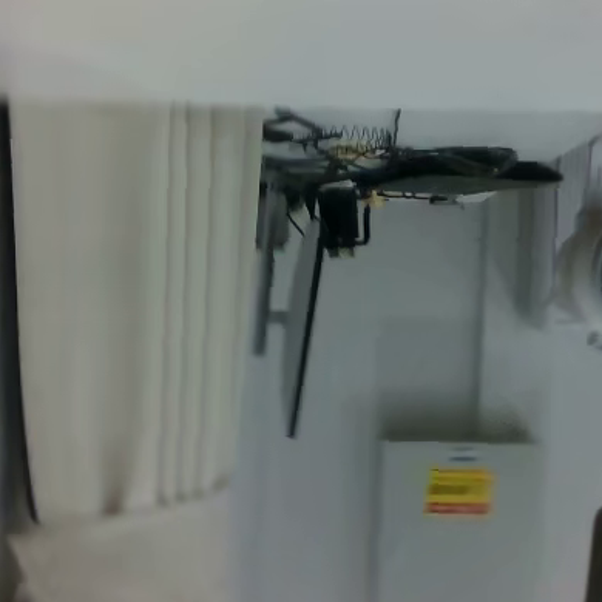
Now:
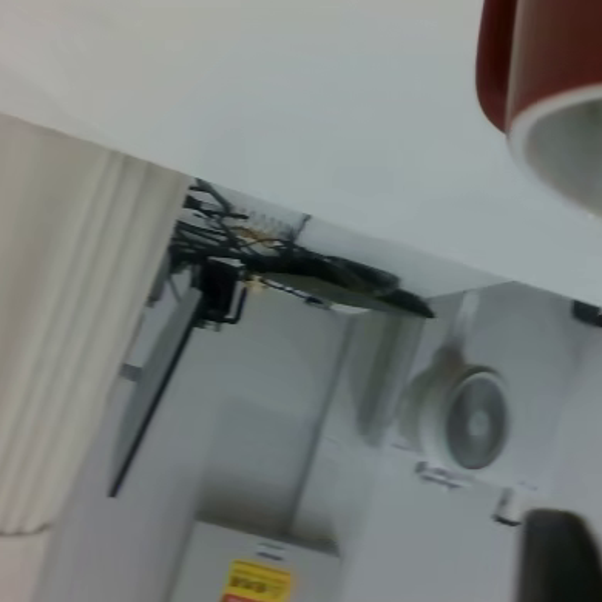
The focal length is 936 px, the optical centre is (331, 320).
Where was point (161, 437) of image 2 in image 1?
[328, 371]
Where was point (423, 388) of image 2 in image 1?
[570, 256]
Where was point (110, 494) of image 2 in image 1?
[289, 435]
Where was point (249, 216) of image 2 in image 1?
[342, 133]
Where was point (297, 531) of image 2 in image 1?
[484, 429]
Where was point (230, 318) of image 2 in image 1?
[361, 240]
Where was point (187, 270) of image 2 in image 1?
[304, 205]
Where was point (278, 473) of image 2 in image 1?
[450, 377]
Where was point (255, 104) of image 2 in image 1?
[276, 1]
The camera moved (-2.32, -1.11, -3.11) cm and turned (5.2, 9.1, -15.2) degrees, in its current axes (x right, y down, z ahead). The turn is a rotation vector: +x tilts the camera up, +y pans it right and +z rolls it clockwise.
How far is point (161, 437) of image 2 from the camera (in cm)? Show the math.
In image 1: (328, 371)
Lens distortion: small
With the camera's turn undone = (328, 371) rotated by (-5.2, -9.1, 15.2) degrees = (154, 435)
Disparity in x = 154 - 161 = -7 px, too small to triangulate
Depth: about 342.4 cm
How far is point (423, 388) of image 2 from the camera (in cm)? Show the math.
In image 1: (570, 256)
Lens distortion: small
With the camera's turn undone = (570, 256) rotated by (-5.2, -9.1, 15.2) degrees = (415, 385)
Disparity in x = 415 - 423 = -8 px, too small to triangulate
Depth: about 245.6 cm
